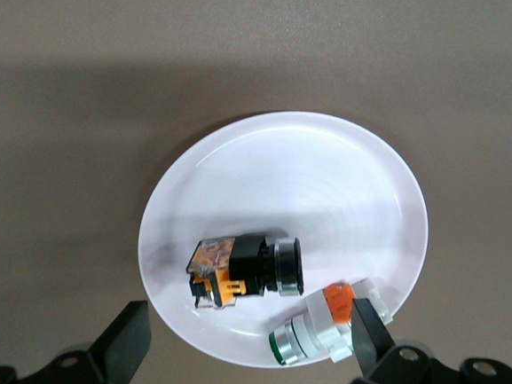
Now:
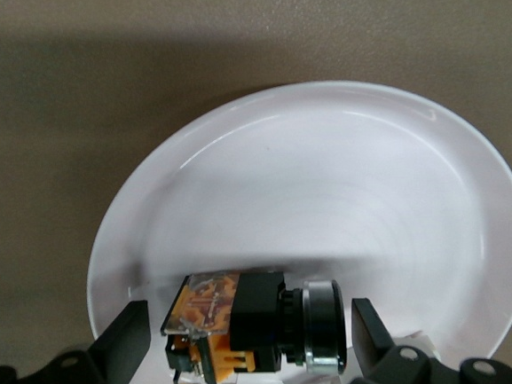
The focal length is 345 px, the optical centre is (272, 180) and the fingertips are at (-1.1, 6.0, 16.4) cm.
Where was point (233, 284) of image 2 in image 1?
[231, 243]
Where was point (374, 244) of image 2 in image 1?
[326, 214]
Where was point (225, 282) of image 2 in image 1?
[225, 243]
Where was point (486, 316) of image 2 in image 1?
[408, 263]
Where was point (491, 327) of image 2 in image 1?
[411, 271]
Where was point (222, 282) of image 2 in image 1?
[223, 243]
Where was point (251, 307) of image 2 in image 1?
[242, 255]
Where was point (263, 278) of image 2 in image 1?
[250, 239]
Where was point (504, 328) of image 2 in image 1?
[417, 272]
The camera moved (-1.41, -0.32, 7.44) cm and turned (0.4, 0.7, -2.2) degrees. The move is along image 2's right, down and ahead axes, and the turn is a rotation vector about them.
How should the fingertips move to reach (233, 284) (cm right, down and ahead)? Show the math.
Match in image 1: (231, 243)
Lens distortion: small
Corrected for the turn = (231, 243) rotated by (-0.4, -0.7, 2.2) degrees = (224, 244)
Shift in y = 244 - 284 = -40 px
Pixels from centre = 244 - 180 = 64 px
Depth = (focal length × move down - pixels from centre × move ahead) / shift = (345 × (-0.32) - 64 × 7.44) / (-40) = (-110.4 - 476.16) / (-40) = -586.56 / (-40) = 14.7 cm
Right of the camera = (x - centre x) × depth / focal length = (233 - 272) × 14.7 / 345 = -1.7 cm
Down from the camera = (y - centre y) × depth / focal length = (284 - 180) × 14.7 / 345 = 4.4 cm
Offset = (right, down, depth) - fingertips = (-1.7, 4.4, 14.7) - (-1.1, 6.0, 16.4) = (-0.6, -1.6, -1.7) cm
Between the fingers? maybe
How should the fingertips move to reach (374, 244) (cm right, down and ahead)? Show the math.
Match in image 1: (326, 214)
Lens distortion: small
Corrected for the turn = (326, 214) rotated by (-0.4, -0.7, 2.2) degrees = (320, 218)
Shift in x = 320 - 374 = -54 px
Pixels from centre = 320 - 272 = 48 px
Depth = (focal length × move right - pixels from centre × move ahead) / shift = (345 × (-1.41) - 48 × 7.44) / (-54) = (-486.45 - 357.12) / (-54) = -843.57 / (-54) = 15.6 cm
Right of the camera = (x - centre x) × depth / focal length = (374 - 272) × 15.6 / 345 = 4.6 cm
Down from the camera = (y - centre y) × depth / focal length = (244 - 180) × 15.6 / 345 = 2.9 cm
Offset = (right, down, depth) - fingertips = (4.6, 2.9, 15.6) - (-1.1, 6.0, 16.4) = (5.7, -3.1, -0.8) cm
Between the fingers? no
